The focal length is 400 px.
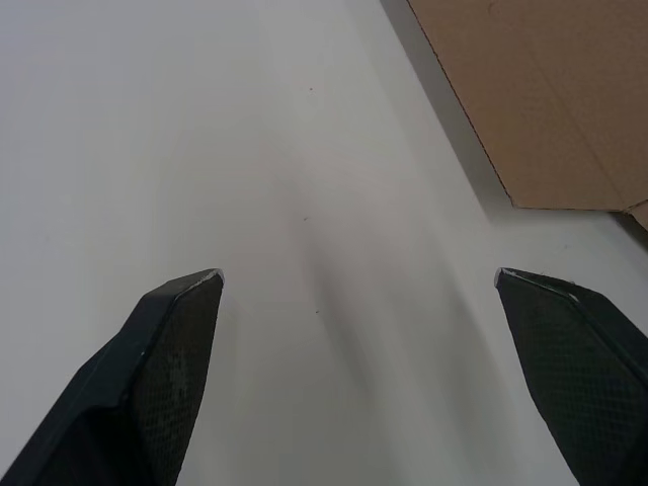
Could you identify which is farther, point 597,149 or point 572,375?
point 597,149

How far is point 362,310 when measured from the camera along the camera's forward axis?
141 mm

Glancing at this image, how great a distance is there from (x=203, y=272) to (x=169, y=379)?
0.033 m

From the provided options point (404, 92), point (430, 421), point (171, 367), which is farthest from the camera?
point (404, 92)

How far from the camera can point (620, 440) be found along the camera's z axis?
6.0 centimetres

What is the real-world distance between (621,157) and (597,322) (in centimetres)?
10.3

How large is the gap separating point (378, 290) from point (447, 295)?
24mm

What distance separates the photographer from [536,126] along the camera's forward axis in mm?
145

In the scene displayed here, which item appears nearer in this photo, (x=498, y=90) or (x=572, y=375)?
(x=572, y=375)

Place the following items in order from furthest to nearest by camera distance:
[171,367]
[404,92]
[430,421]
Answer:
[404,92] → [430,421] → [171,367]

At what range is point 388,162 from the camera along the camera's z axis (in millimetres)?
160

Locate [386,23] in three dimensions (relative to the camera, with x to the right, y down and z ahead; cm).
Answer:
(2.8, -10.4, 18.6)

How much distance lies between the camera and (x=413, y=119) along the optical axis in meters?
0.167

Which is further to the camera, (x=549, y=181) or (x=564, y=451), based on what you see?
(x=549, y=181)

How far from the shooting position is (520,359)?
0.297 ft

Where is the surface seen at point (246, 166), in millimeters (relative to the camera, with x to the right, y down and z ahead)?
(-33, -32, 163)

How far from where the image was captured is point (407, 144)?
0.163 meters

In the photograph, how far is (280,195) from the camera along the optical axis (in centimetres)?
15.8

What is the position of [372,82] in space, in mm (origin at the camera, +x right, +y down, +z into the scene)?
(20, -72, 175)

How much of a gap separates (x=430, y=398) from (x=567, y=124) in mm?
110

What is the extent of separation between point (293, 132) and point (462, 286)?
0.301 ft

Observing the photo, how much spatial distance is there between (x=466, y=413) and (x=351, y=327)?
45mm

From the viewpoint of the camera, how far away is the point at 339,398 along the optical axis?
13.2 cm
